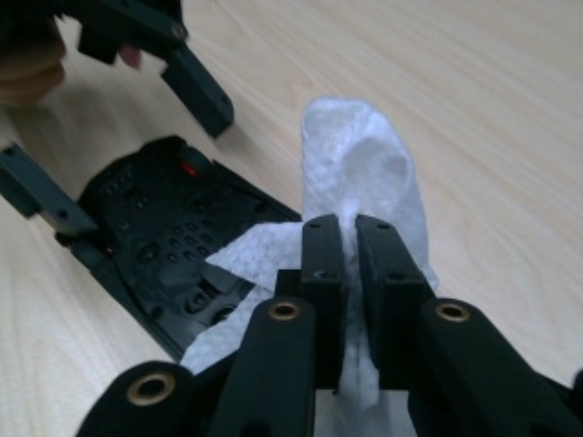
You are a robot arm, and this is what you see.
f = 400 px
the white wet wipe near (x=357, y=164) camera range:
0.127 m
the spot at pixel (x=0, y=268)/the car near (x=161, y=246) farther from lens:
the spot at pixel (x=0, y=268)
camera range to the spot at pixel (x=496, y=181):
0.203 m
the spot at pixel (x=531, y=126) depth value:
0.226 m
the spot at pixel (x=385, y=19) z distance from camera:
0.298 m
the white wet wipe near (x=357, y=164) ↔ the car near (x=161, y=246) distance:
0.081 m
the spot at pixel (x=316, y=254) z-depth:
0.083 m
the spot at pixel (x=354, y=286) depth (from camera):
0.093 m
